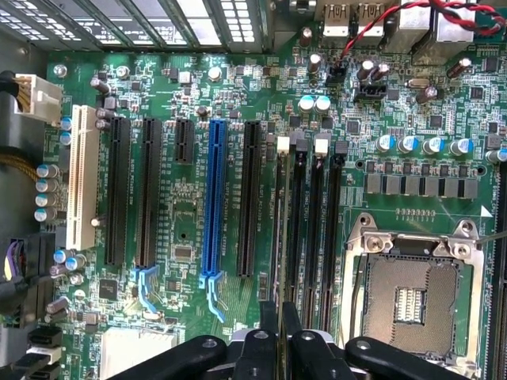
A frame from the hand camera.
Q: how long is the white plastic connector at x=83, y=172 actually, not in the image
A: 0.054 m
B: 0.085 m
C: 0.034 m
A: B
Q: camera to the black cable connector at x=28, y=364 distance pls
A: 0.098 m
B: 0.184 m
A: B
